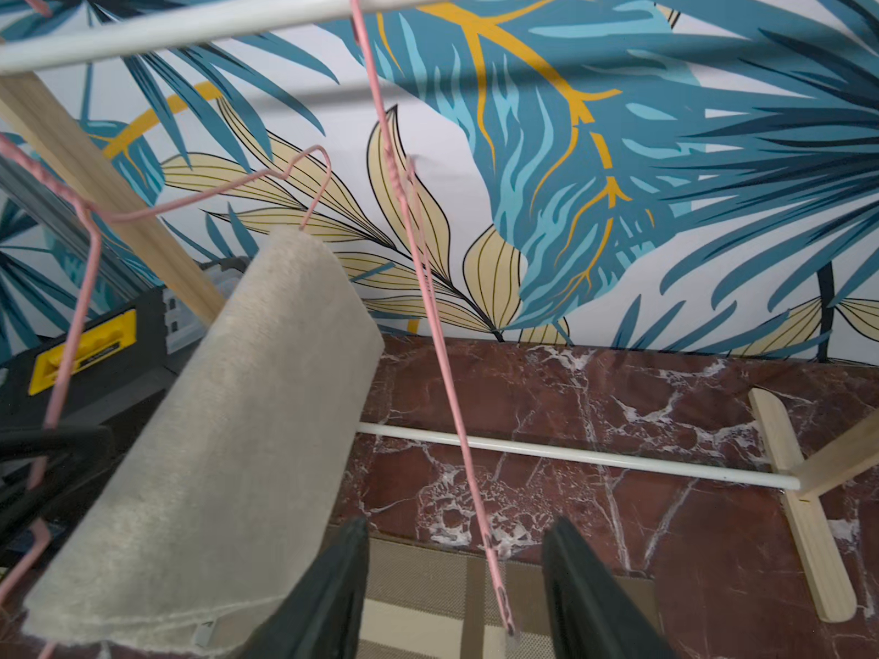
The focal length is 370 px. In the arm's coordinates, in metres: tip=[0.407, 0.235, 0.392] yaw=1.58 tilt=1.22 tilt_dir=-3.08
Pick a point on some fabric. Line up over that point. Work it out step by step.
Fabric: pixel (193, 545)
Spot straight below the gripper: (514, 655)
Error right in the image ≈ -0.193 m
Error up in the image ≈ 0.038 m
Image right, in the arm's axes = (cos(yaw), sin(yaw)) = (cos(1.58), sin(1.58)) = (-0.009, 1.000)
Image up, in the arm's axes = (-sin(yaw), cos(yaw)) = (-1.000, -0.009)
Move = error right × image right + error up × image up = -0.193 × (-0.009, 1.000) + 0.038 × (-1.000, -0.009) = (-0.036, -0.193) m
New position = tip + move = (0.407, 0.235) + (-0.036, -0.193) = (0.371, 0.042) m
Length of the move = √((-0.036)² + (-0.193)²) = 0.196 m
Already lined up (within 0.02 m)? 0.196 ≥ 0.02, so no
